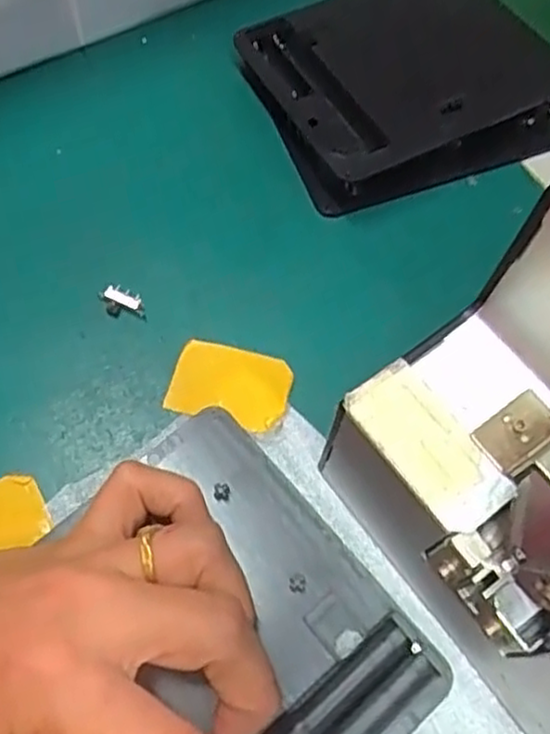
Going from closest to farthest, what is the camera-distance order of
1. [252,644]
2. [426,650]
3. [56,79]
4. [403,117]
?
[252,644] → [426,650] → [403,117] → [56,79]

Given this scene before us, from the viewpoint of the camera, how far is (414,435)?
0.704 feet

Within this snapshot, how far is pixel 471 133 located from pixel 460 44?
5.0cm

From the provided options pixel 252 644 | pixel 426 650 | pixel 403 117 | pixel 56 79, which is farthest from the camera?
pixel 56 79

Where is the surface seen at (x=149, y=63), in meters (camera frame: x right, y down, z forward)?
(-0.063, -0.154, 0.362)

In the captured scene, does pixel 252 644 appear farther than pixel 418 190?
No

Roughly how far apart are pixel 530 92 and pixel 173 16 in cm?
18.2

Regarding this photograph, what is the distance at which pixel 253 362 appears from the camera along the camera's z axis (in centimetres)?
30.2

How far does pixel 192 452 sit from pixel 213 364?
3.9 centimetres

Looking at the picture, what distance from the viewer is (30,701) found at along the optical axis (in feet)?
0.641

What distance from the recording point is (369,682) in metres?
0.252

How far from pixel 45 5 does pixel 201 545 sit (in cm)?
24.8

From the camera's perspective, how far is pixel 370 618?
27.0 cm

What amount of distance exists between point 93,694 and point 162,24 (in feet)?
1.033

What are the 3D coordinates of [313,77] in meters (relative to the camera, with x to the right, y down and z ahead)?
(0.018, -0.136, 0.339)

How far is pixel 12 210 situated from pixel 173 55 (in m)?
0.112

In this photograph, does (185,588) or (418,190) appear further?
(418,190)

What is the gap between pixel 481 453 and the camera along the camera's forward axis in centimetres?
21.4

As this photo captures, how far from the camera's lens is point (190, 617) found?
216mm

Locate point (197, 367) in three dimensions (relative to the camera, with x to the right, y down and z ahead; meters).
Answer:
(-0.033, 0.000, 0.305)

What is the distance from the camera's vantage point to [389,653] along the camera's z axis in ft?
0.837

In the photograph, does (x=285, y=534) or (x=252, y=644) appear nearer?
(x=252, y=644)

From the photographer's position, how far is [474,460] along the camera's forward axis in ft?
0.699
